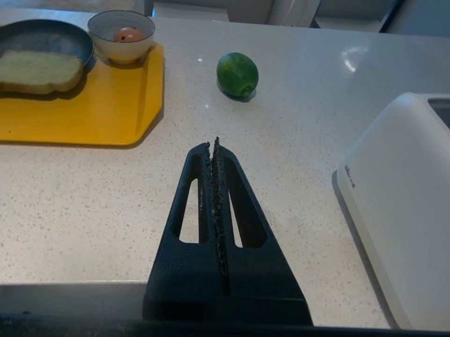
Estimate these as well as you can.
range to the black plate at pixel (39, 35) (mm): 564
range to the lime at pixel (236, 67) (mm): 492
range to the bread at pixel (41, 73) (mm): 467
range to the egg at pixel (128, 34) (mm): 539
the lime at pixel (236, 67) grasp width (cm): 6.8
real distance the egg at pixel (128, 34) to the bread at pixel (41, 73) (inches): 6.7
